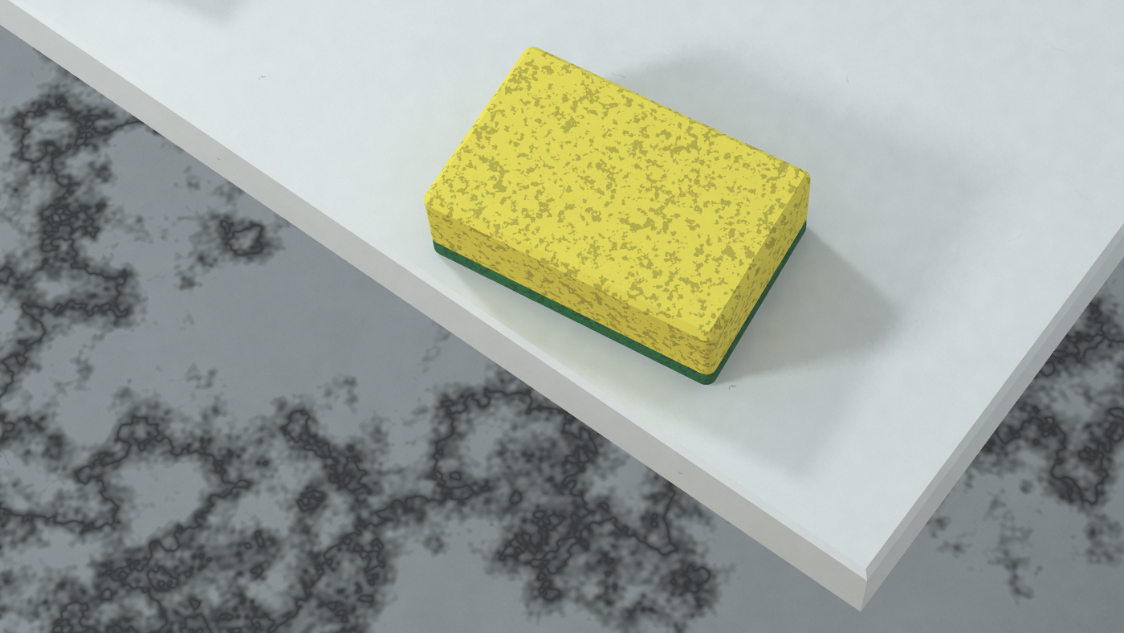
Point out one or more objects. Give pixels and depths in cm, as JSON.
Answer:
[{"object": "sponge", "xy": [619, 213], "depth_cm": 63.9}]

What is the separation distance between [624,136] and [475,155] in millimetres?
44

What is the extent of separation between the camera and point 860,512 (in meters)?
0.63

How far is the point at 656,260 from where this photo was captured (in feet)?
2.07

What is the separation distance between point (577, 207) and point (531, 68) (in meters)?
0.05

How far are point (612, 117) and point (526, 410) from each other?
0.85m

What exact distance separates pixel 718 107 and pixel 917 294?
8.8 centimetres

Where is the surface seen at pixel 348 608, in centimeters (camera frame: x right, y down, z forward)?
(-13.9, 19.0, 143.5)

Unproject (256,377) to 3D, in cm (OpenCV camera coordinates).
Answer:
(-21.0, 4.2, 151.5)

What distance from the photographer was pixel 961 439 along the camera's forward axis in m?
0.64

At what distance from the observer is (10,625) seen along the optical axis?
144.2 centimetres

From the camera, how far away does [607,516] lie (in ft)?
4.77

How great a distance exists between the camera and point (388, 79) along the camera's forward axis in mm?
702

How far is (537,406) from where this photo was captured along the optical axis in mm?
1494

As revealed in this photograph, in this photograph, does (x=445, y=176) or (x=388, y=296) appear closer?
(x=445, y=176)

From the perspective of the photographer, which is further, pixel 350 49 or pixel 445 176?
pixel 350 49

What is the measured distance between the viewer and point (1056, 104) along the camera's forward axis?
685 millimetres

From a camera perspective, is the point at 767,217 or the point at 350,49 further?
the point at 350,49
